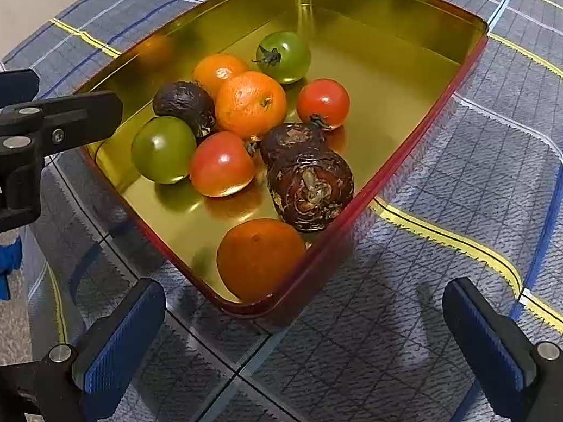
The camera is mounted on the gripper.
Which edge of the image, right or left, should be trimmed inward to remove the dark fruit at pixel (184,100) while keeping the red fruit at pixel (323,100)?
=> Left.
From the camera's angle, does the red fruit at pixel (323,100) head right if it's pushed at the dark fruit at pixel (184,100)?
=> No.
